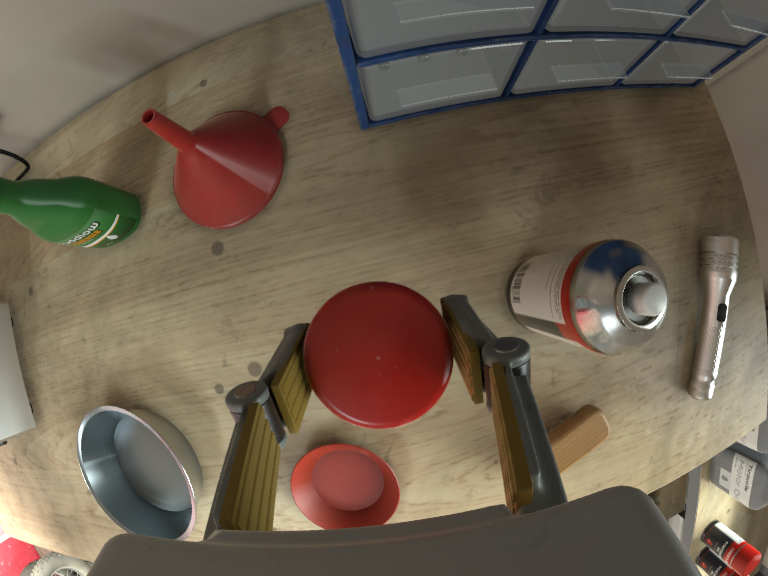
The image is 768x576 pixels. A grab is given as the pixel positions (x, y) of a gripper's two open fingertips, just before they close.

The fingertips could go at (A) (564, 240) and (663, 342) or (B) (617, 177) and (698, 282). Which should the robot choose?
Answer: A

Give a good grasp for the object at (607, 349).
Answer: [[555, 346], [666, 251]]

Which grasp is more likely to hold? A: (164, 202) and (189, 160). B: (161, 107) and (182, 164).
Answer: B

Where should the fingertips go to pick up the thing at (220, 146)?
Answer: [[166, 155], [188, 114]]

